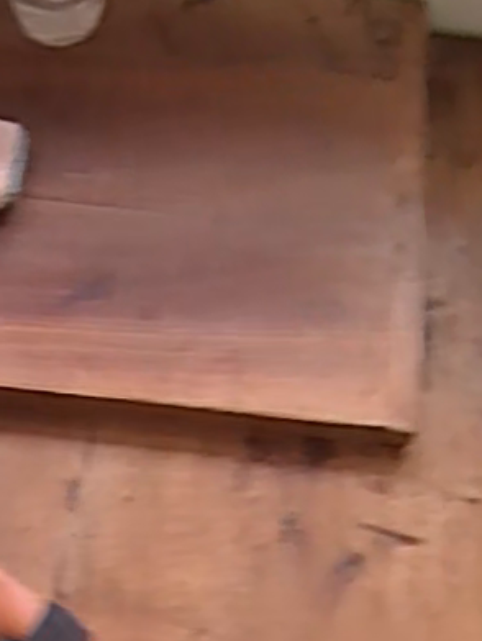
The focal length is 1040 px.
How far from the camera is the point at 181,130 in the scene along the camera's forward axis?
0.705 meters

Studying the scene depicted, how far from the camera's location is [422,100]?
0.747 m

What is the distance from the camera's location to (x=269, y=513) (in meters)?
0.632

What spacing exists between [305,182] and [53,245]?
0.561ft

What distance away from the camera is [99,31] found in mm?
725

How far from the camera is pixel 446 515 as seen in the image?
643mm

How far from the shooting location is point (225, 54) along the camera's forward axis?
732mm

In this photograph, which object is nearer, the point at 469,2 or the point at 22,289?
the point at 22,289

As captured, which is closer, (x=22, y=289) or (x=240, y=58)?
(x=22, y=289)

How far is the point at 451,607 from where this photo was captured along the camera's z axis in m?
0.619

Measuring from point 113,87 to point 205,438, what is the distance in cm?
25.5

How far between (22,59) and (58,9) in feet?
0.163

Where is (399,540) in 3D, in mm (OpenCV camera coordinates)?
(95, 133, 634)

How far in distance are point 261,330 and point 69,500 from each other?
15.8 centimetres

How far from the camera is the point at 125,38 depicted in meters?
0.730

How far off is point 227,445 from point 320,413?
0.200ft

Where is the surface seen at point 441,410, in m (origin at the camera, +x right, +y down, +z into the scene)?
(0.127, 0.058, 0.671)

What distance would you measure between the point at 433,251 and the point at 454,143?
0.307ft

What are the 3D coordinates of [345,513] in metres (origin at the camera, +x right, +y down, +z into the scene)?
(0.063, 0.118, 0.637)

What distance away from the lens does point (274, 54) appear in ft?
2.420

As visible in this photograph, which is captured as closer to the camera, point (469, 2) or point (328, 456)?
point (328, 456)
